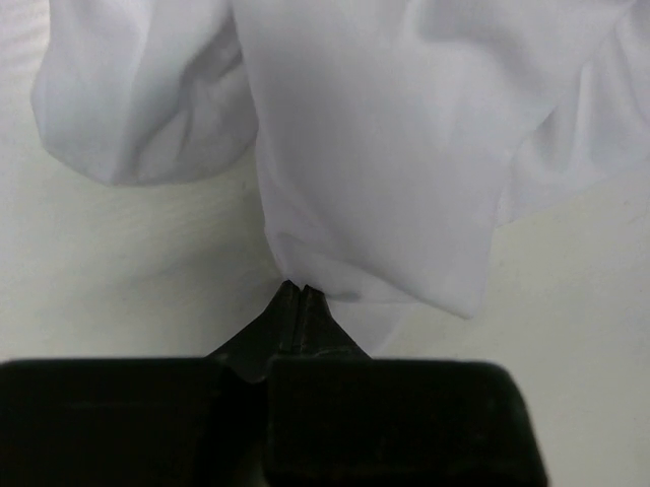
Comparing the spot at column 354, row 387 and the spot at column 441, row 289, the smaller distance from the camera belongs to the spot at column 354, row 387.
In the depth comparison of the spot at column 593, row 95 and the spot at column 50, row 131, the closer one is the spot at column 50, row 131.
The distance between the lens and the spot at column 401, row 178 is 0.11 m.
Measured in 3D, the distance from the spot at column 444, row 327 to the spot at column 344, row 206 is 0.09 m.
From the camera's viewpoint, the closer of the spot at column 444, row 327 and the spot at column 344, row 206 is the spot at column 344, row 206.
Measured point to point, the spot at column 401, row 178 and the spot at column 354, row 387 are 0.08 m apart.
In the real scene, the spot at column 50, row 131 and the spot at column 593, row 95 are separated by 0.18 m, point to point.
